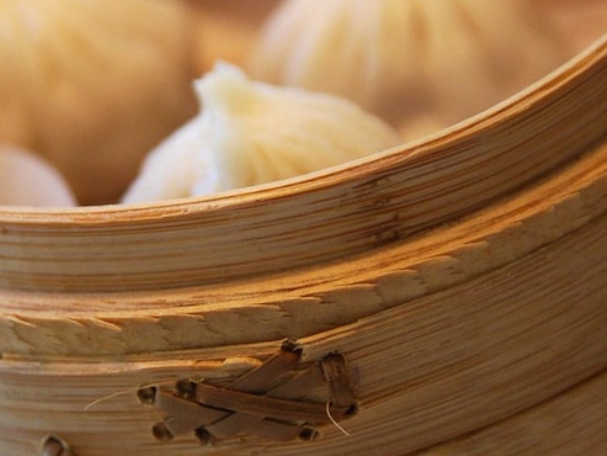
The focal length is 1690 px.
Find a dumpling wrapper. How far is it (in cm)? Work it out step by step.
Pixel: (408, 28)
Edges: (267, 21), (563, 41)
Span in the image = sqrt((563 - 267)^2 + (41 - 21)^2) = 297 px
Actual span: about 5.4 cm
Depth = focal length * actual span / span in the image = 1690 * 5.4 / 297 = 30.7 cm
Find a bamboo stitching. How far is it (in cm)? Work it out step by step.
Pixel: (259, 402)
Edges: (143, 402), (352, 387)
Span in the image = sqrt((352 - 143)^2 + (402 - 387)^2) = 210 px
Actual span: about 2.8 cm
Depth = focal length * actual span / span in the image = 1690 * 2.8 / 210 = 22.5 cm
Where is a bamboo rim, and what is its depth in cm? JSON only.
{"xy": [244, 218], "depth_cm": 22.0}
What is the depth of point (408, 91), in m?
0.30
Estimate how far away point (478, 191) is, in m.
0.22
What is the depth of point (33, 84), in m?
0.33
